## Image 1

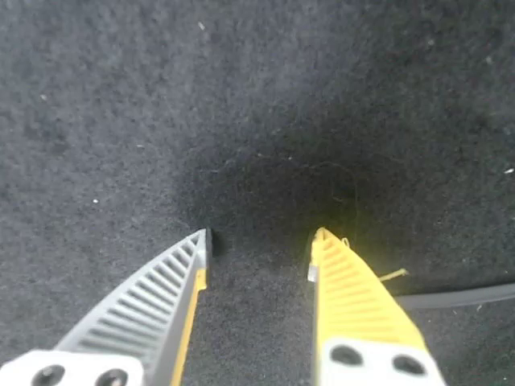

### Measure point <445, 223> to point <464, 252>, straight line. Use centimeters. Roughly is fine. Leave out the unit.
2

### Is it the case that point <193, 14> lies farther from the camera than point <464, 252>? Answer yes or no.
no

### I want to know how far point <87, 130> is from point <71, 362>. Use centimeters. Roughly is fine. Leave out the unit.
9

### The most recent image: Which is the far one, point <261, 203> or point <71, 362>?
point <261, 203>

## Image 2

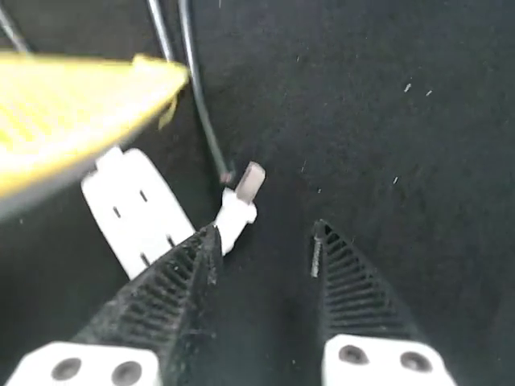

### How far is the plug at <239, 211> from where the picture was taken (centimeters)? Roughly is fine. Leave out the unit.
16

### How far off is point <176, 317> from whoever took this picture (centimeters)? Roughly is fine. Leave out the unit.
9

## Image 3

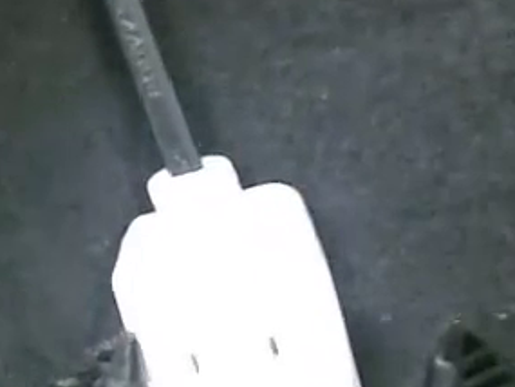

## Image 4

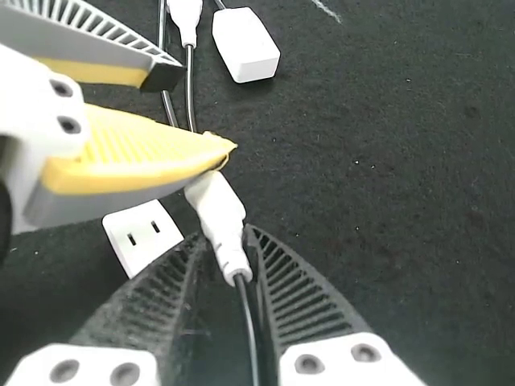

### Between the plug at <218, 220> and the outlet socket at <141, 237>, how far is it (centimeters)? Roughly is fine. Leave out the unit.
7

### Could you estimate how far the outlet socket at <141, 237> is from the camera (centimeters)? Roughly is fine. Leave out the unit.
17

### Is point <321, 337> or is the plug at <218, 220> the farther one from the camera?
plug at <218, 220>

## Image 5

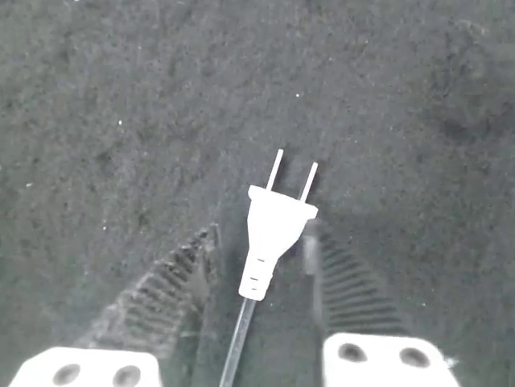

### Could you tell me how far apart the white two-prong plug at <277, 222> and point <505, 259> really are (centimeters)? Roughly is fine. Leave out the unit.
9

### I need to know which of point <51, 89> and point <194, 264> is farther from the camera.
point <51, 89>

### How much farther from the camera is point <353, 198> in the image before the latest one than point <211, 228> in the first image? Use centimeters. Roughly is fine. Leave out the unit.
7

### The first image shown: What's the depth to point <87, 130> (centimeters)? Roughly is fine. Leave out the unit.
14

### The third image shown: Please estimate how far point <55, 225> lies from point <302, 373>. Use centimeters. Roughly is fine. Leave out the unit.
5

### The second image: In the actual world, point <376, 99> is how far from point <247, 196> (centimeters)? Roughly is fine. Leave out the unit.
8

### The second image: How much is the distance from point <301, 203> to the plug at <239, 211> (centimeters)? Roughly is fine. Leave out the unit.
3

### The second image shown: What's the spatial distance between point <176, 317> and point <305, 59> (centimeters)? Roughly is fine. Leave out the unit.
13

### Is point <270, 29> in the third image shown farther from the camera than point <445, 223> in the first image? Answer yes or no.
no

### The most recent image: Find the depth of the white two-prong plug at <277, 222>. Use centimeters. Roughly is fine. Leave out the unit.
13

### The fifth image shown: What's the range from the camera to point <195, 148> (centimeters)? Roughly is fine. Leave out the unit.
13

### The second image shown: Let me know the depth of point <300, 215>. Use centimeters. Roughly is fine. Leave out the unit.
17

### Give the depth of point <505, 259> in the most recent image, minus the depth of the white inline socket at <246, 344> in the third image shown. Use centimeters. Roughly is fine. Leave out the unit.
3

